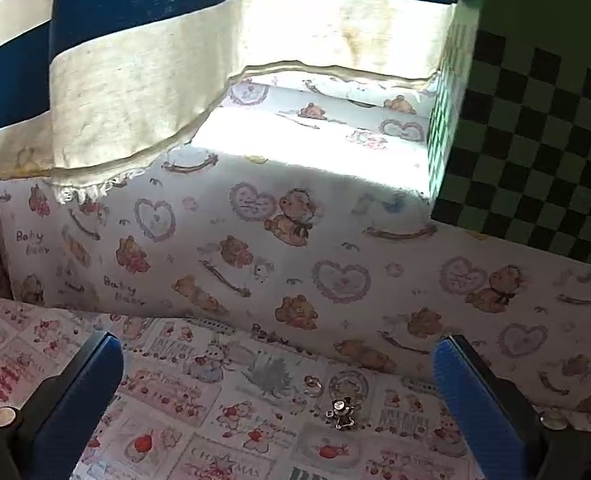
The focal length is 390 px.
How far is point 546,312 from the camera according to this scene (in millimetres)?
205

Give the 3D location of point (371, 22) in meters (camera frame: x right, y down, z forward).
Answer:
(0.037, -0.101, 0.158)

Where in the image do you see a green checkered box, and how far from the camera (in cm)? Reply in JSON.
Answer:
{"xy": [586, 159], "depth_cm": 13.5}

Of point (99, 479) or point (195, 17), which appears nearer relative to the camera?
point (195, 17)

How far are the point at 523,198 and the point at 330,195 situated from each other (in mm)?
103

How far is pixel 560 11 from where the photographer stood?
0.11 meters

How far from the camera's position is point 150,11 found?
0.324 ft

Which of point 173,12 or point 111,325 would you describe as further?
point 111,325

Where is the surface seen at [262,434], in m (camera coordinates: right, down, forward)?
(-0.019, 0.117, 0.212)

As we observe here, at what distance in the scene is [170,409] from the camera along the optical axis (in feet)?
0.73

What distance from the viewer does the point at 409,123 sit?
280mm

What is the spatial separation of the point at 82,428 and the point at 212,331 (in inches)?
8.17

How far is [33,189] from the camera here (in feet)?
0.96

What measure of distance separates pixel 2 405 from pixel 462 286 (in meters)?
0.31

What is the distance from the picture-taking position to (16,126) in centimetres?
22.0

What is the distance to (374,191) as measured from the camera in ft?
0.67

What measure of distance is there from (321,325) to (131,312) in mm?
166

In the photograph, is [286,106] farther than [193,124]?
Yes

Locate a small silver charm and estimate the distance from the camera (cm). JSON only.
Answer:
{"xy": [342, 414], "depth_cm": 23.4}
